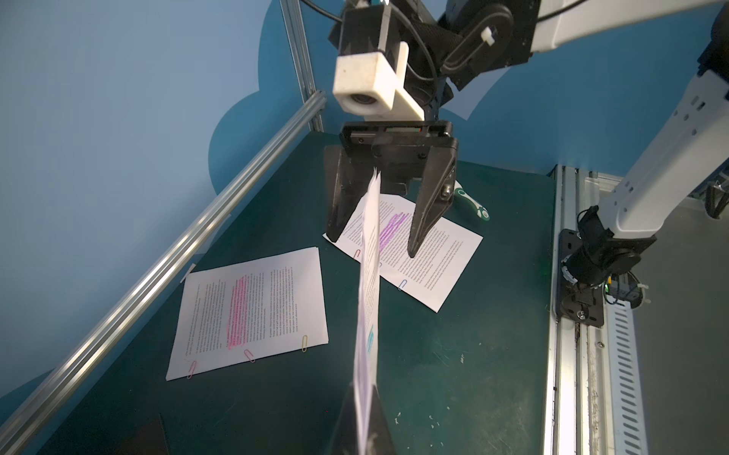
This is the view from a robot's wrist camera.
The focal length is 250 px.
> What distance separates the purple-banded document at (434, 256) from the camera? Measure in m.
0.550 metres
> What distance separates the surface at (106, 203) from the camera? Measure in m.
0.411 metres
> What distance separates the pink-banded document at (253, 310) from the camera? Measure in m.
0.507 metres
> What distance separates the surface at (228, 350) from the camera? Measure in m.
0.469 metres
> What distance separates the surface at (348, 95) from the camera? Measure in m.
0.157 metres
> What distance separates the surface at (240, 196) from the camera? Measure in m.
0.583 metres
